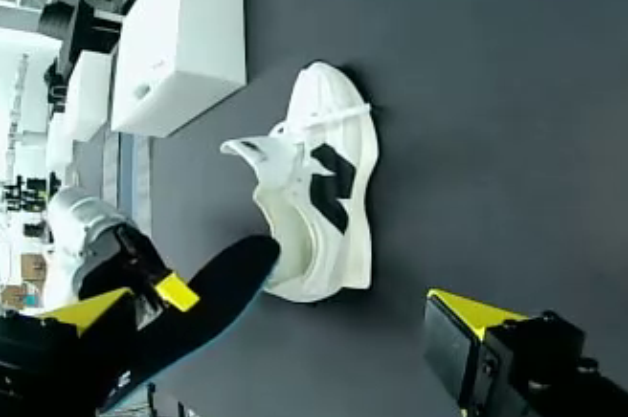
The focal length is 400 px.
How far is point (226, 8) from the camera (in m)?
0.71
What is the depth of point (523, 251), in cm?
31.2
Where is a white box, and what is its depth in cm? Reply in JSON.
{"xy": [182, 33], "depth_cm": 63.3}
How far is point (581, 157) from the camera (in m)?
0.28
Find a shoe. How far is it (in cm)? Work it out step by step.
Pixel: (314, 163)
Edges: (256, 202), (374, 164)
Apparent size = sqrt((374 - 256)^2 + (202 - 164)^2) = 124 px
Physical size: about 14.2 cm
Depth = focal length * physical size / apparent size = 400 * 14.2 / 124 = 45.8 cm
